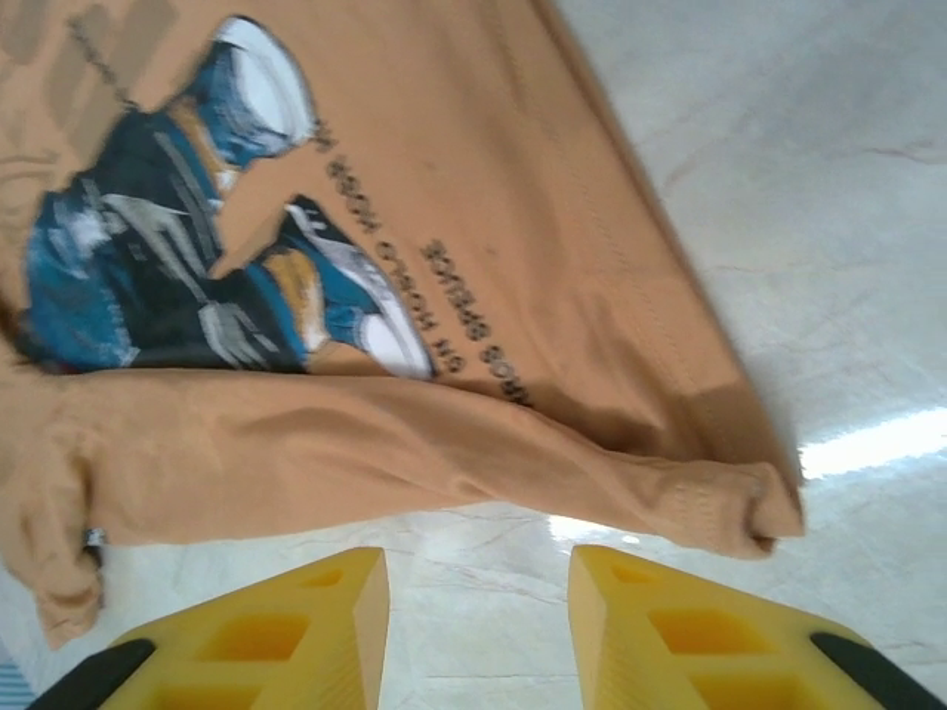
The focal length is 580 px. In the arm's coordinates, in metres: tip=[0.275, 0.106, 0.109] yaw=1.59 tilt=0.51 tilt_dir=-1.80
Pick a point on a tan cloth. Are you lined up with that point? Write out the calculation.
Tan cloth: pixel (465, 154)
Spot straight below the gripper: (625, 380)
Error right in the image ~ -0.053 m
Error up in the image ~ 0.063 m
Image right, in the arm's axes = (cos(yaw), sin(yaw)) = (cos(1.59), sin(1.59)) = (-0.019, 1.000)
Image up, in the arm's axes = (-sin(yaw), cos(yaw)) = (-1.000, -0.019)
Move = error right * image right + error up * image up = -0.053 * (-0.019, 1.000) + 0.063 * (-1.000, -0.019) = (-0.062, -0.054) m
New position = tip + move = (0.275, 0.106) + (-0.062, -0.054) = (0.213, 0.052) m
Length of the move = sqrt((-0.062)**2 + (-0.054)**2) = 0.082 m
Lined up (within 0.02 m)? 0.082 >= 0.02, so no
